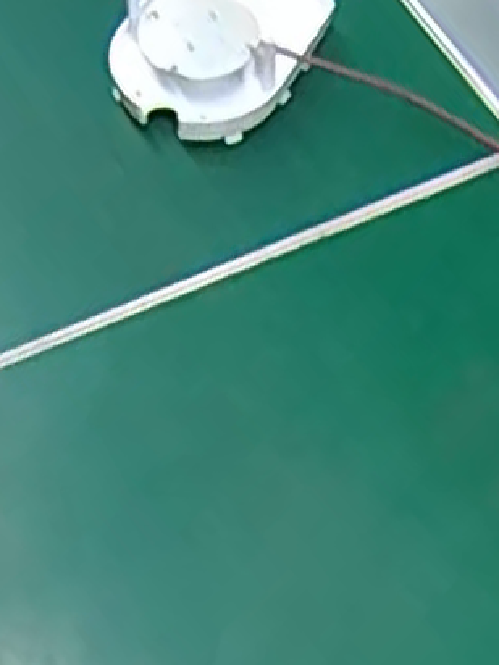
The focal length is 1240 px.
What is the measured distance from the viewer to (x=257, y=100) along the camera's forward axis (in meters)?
0.41

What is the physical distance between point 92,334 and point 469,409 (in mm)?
112

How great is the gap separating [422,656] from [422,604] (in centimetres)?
1.3

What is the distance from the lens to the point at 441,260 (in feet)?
1.27

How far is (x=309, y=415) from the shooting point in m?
0.35

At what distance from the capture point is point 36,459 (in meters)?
0.34

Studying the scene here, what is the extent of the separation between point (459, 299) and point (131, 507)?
119 millimetres

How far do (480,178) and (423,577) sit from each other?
5.56 inches

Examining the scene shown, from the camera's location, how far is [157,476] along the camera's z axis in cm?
33.9

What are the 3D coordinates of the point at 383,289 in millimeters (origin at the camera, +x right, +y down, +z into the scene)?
(41, -13, 380)

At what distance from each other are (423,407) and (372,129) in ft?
0.36

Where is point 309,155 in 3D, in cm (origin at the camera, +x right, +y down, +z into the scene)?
(2.0, -5.9, 41.3)

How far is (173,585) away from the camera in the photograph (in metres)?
0.33

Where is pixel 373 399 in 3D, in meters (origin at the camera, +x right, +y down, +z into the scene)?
(0.035, 0.019, 0.356)

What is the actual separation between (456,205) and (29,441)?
156 mm

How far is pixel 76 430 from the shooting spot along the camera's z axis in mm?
346

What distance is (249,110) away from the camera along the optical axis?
1.339 ft

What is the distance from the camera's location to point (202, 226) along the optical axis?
15.44 inches
